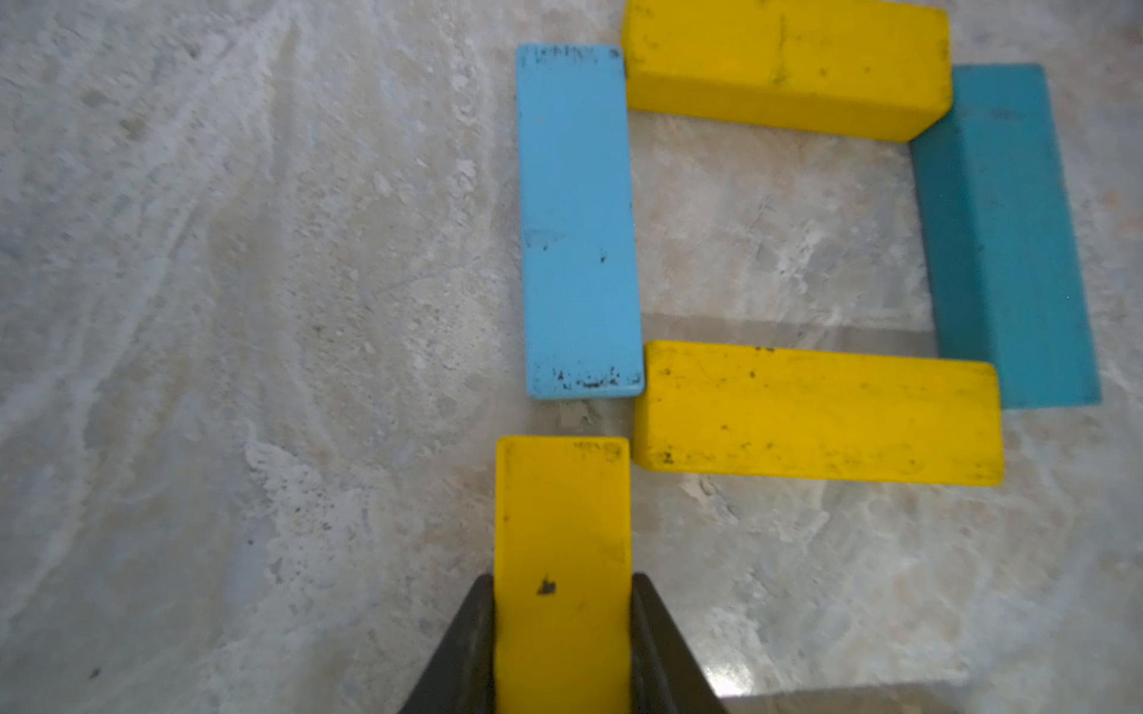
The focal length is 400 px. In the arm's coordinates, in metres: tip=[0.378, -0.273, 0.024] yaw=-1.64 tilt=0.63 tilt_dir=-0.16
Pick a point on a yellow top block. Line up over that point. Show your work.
Yellow top block: pixel (784, 68)
Going straight down, the gripper lands at: (564, 589)
Offset right in the picture ~ 0.059 m
Offset up in the picture ~ 0.125 m
Picture right, in the arm's axes = (cos(yaw), sin(yaw)) = (cos(-1.64), sin(-1.64)) = (-0.069, -0.998)
Picture up, in the arm's axes = (-sin(yaw), cos(yaw)) = (0.998, -0.069)
Move = offset right * picture right + offset up * picture up = 0.059 * (-0.069, -0.998) + 0.125 * (0.998, -0.069) = (0.121, -0.068) m
New position = tip + move = (0.378, -0.273) + (0.121, -0.068) = (0.499, -0.341) m
Length of the move = sqrt(0.121**2 + (-0.068)**2) = 0.139 m
Already lined up (within 0.02 m)? 0.139 >= 0.02, so no
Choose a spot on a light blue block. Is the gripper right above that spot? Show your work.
Light blue block: pixel (578, 222)
Going straight down, the gripper lands at: (564, 589)
Offset right in the picture ~ 0.004 m
Offset up in the picture ~ 0.083 m
Picture right, in the arm's axes = (cos(yaw), sin(yaw)) = (cos(-1.64), sin(-1.64)) = (-0.069, -0.998)
Picture up, in the arm's axes = (-sin(yaw), cos(yaw)) = (0.998, -0.069)
Move = offset right * picture right + offset up * picture up = 0.004 * (-0.069, -0.998) + 0.083 * (0.998, -0.069) = (0.083, -0.010) m
New position = tip + move = (0.378, -0.273) + (0.083, -0.010) = (0.461, -0.283) m
Length of the move = sqrt(0.083**2 + (-0.010)**2) = 0.084 m
Lined up (within 0.02 m)? 0.084 >= 0.02, so no
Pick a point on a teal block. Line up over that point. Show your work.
Teal block: pixel (1008, 235)
Going straight down, the gripper lands at: (564, 589)
Offset right in the picture ~ 0.120 m
Offset up in the picture ~ 0.083 m
Picture right, in the arm's axes = (cos(yaw), sin(yaw)) = (cos(-1.64), sin(-1.64)) = (-0.069, -0.998)
Picture up, in the arm's axes = (-sin(yaw), cos(yaw)) = (0.998, -0.069)
Move = offset right * picture right + offset up * picture up = 0.120 * (-0.069, -0.998) + 0.083 * (0.998, -0.069) = (0.075, -0.125) m
New position = tip + move = (0.378, -0.273) + (0.075, -0.125) = (0.453, -0.398) m
Length of the move = sqrt(0.075**2 + (-0.125)**2) = 0.146 m
Already lined up (within 0.02 m)? 0.146 >= 0.02, so no
